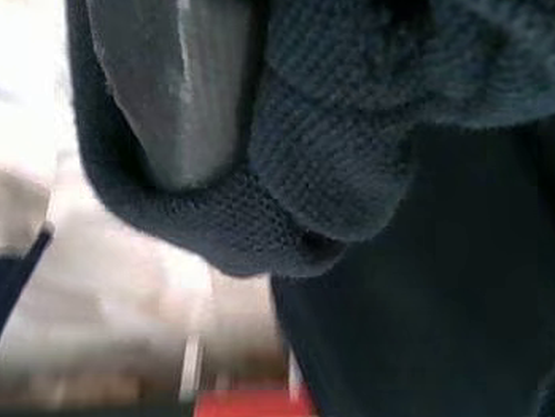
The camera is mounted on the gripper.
From where this photo was taken, how far away is the knit cloth located at (336, 144)? (in cm)
Answer:
6.3 cm
Camera distance of the point at (290, 193)? (in cm)
Answer:
6.6 cm
Work out how far the point at (503, 83) is from the camera's viewpoint. (in cm)
Answer:
6.9 cm
Depth reading at the point at (32, 126)? (in cm)
Answer:
110.3 cm
